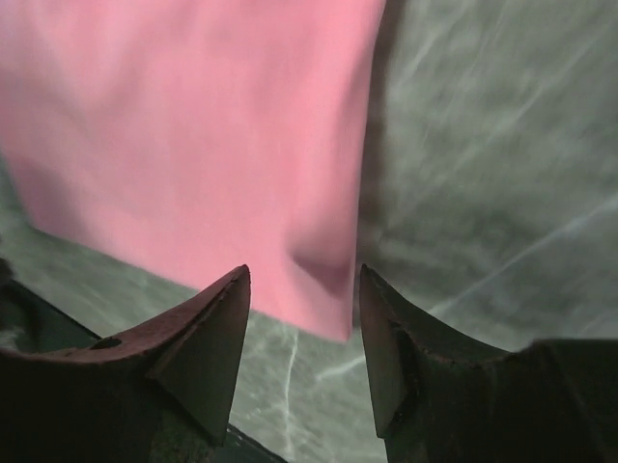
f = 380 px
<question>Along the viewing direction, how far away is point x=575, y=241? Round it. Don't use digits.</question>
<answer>twelve centimetres</answer>
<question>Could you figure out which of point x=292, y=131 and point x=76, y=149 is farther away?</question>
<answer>point x=76, y=149</answer>
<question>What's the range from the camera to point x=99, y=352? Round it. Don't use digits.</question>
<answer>seven centimetres</answer>
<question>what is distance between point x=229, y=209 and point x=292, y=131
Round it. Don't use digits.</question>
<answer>five centimetres</answer>
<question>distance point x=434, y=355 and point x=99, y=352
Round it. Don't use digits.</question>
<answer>six centimetres</answer>
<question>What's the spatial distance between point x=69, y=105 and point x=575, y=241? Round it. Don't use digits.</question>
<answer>twenty-three centimetres</answer>
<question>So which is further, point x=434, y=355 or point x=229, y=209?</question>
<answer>point x=229, y=209</answer>
